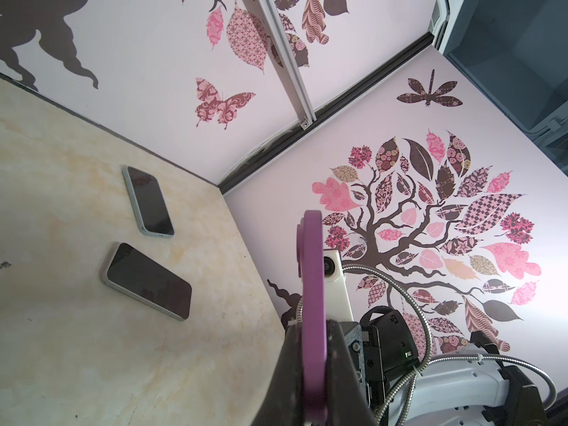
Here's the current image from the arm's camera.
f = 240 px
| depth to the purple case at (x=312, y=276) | 8.3 centimeters |
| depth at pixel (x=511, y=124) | 67.0 centimeters |
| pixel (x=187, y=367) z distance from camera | 39.0 centimeters |
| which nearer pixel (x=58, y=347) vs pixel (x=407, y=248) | pixel (x=58, y=347) |
